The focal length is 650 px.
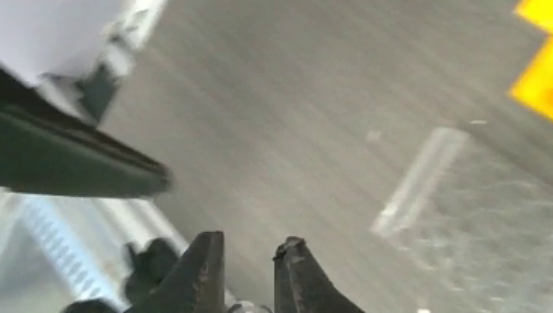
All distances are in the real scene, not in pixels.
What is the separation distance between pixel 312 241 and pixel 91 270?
0.23m

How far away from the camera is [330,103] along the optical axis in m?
0.45

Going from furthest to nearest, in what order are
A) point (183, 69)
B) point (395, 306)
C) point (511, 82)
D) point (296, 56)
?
point (183, 69), point (296, 56), point (395, 306), point (511, 82)

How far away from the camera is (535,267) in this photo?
1.218ft

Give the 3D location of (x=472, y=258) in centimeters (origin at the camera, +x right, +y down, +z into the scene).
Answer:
(11.7, 6.1, 39.3)

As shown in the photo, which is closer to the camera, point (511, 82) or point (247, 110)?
point (511, 82)

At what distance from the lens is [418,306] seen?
1.367 feet

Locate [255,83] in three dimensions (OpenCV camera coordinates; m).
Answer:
(-0.016, -0.054, 0.488)

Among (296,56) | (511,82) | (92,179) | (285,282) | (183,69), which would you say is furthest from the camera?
(183,69)

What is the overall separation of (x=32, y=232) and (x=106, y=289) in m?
0.12

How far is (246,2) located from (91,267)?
0.911ft

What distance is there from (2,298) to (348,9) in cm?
47.5

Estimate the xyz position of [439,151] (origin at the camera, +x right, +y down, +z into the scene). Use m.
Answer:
(0.101, -0.003, 0.407)

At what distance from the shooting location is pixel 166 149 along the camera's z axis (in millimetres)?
539

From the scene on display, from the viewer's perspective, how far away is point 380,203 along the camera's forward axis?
0.43 meters

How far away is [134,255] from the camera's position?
1.774 feet

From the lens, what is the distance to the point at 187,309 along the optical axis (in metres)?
0.10

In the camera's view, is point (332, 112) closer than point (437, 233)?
No

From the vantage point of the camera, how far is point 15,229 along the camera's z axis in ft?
2.16

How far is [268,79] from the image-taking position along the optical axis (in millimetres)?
481

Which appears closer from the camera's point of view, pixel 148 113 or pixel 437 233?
pixel 437 233

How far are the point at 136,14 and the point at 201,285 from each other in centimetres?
51.7

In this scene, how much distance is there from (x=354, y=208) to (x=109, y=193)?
25.2 centimetres
